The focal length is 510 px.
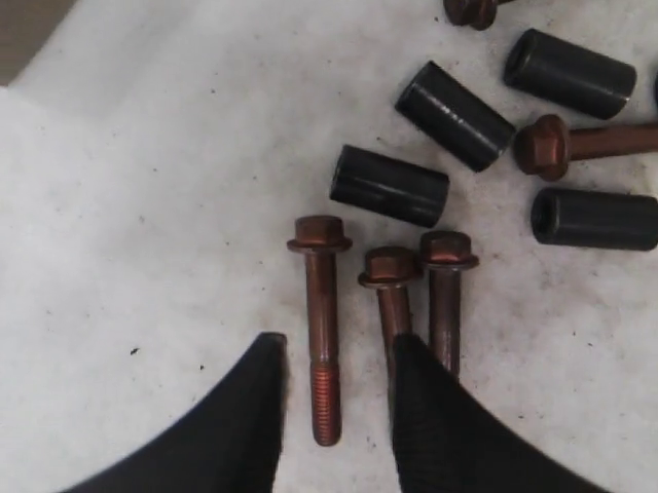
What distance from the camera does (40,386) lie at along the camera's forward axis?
0.549 ft

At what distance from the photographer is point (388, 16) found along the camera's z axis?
16.0 cm

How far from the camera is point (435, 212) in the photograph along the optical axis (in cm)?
15.0

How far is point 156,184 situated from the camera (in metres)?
0.162

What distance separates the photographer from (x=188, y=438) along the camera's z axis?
0.072m

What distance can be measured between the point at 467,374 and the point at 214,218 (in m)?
0.099

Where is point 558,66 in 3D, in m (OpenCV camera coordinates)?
(0.066, -0.046, 0.149)

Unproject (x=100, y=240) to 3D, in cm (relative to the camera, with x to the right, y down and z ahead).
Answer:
(-7.3, 0.5, 16.3)

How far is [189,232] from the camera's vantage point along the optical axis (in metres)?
0.164

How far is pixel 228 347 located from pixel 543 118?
0.122 meters

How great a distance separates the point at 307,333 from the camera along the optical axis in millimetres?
169

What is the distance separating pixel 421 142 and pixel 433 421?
0.340ft

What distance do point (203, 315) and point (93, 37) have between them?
0.093m

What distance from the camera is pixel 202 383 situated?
169mm
